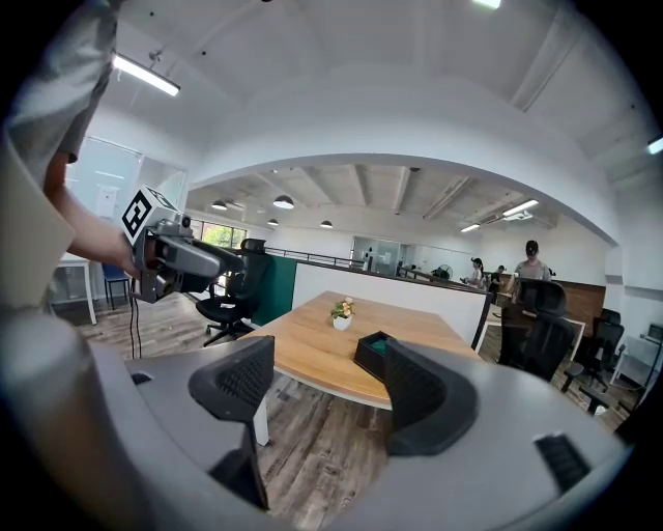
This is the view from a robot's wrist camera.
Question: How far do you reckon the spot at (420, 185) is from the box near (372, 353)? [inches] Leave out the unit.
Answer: 198

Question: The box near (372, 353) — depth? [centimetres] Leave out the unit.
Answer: 44

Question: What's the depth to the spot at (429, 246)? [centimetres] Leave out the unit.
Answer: 567

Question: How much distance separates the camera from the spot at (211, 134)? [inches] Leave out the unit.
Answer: 85

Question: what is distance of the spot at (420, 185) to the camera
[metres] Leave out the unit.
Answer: 4.04

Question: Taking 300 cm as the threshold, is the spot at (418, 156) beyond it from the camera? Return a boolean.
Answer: false

